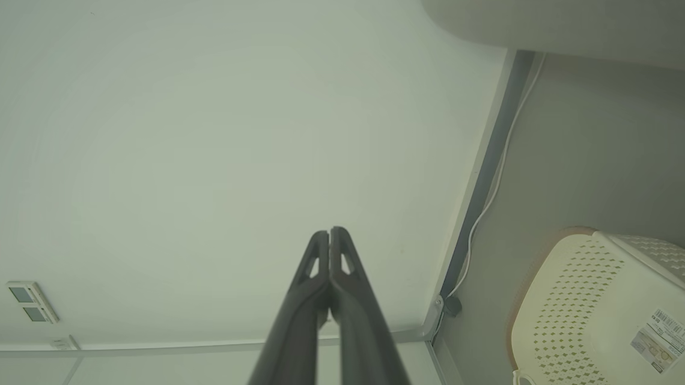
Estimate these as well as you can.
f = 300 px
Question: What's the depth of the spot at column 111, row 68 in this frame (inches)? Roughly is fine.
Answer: 22 inches

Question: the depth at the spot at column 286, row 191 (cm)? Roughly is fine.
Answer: 75 centimetres

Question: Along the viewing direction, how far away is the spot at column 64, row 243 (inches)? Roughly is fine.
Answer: 28 inches

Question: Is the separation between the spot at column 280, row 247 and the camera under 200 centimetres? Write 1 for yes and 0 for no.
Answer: 1

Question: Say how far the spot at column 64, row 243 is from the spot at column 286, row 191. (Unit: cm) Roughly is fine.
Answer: 61 centimetres

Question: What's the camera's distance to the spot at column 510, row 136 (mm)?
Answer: 757 millimetres

